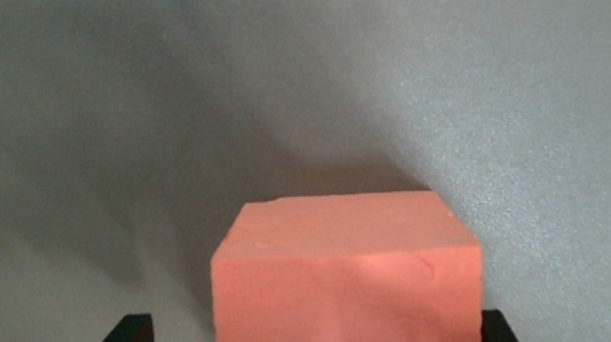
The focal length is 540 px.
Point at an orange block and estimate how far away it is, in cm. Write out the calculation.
Pixel: (350, 295)
Opposite edges: (216, 323), (480, 323)
Span in pixels = 480 − 216 = 264 px
True span ≈ 5.8 cm
Distance = focal length × true span / span in pixels = 540 × 5.8 / 264 = 11.9 cm
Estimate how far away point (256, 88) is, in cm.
17.3
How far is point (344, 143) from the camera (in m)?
0.176
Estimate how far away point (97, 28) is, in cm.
16.9
